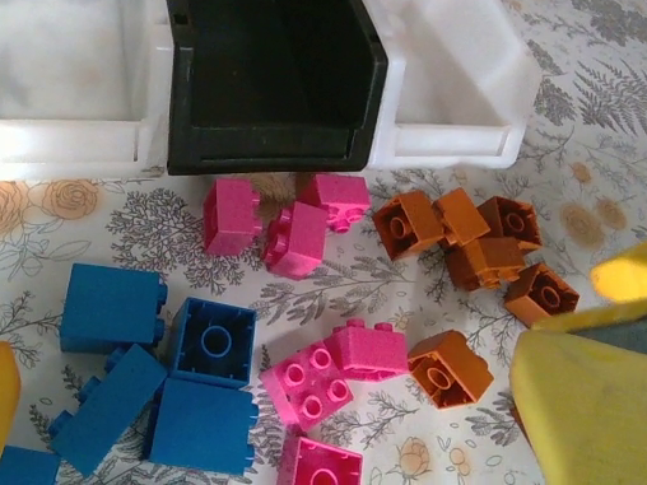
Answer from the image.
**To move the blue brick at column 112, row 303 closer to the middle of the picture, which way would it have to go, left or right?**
right

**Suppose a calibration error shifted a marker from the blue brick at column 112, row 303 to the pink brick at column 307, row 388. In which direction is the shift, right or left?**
right

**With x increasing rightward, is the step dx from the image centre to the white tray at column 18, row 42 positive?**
no

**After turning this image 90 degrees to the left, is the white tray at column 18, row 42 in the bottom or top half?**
bottom

